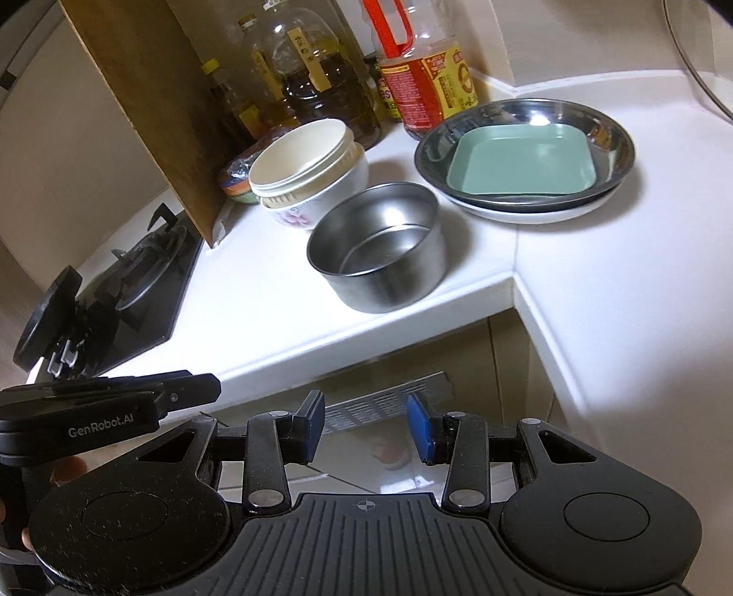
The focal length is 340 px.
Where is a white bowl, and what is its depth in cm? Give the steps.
Location: (301, 216)
Edge pixels: (275, 219), (368, 169)
Span in the image = √((368 − 275)² + (219 − 169)²) = 106 px
Physical span ≈ 10.7 cm
Depth = focal length × physical span / span in the image = 340 × 10.7 / 106 = 34.3 cm
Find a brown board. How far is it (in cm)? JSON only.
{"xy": [154, 75], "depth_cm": 36.0}
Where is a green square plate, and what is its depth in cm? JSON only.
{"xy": [505, 158], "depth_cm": 30.8}
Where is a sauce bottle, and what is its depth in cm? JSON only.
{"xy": [321, 85], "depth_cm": 39.1}
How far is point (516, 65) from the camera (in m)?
0.30
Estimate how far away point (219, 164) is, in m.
0.55
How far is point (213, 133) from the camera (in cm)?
54.4
